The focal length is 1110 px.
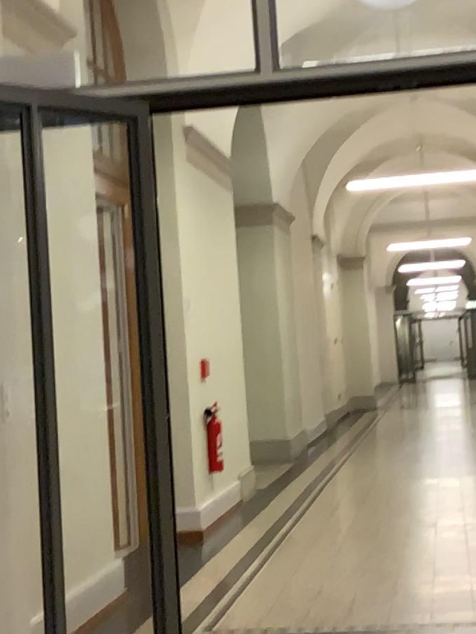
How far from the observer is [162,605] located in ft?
11.0

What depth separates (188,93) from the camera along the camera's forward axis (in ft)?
11.5

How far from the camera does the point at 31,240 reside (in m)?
3.58

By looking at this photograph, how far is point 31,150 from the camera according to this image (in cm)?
331

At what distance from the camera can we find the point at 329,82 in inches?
136

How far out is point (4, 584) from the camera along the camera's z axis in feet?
13.3

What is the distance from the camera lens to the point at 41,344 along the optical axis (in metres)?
3.91
